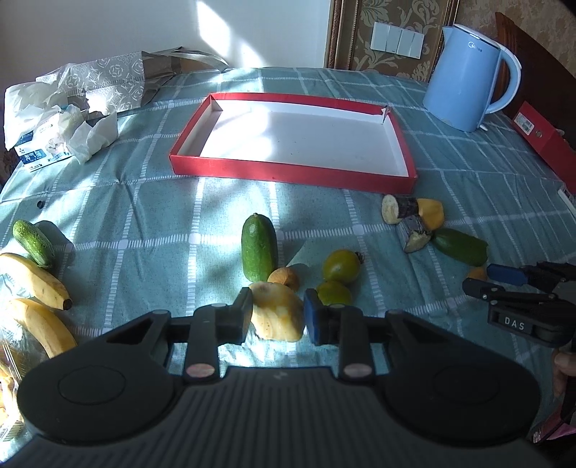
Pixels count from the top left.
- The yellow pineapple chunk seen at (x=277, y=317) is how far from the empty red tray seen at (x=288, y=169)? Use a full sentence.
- The Euclidean distance from the empty red tray seen at (x=288, y=169) to the yellow pineapple chunk seen at (x=277, y=317) measures 8.1 inches.
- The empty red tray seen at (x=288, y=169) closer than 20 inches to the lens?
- Yep.
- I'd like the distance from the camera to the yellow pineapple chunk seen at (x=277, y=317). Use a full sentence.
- The distance between the camera and the yellow pineapple chunk seen at (x=277, y=317) comes out to 5.2 inches.
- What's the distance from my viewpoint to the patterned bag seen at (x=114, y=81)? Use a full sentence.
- The estimated depth of the patterned bag seen at (x=114, y=81) from the camera is 15.8 inches.
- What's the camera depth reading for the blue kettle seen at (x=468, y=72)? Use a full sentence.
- The camera is separated from the blue kettle seen at (x=468, y=72) by 14.9 inches.
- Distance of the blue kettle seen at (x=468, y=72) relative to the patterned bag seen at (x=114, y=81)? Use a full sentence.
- The actual distance between the patterned bag seen at (x=114, y=81) and the blue kettle seen at (x=468, y=72) is close to 28.4 inches.
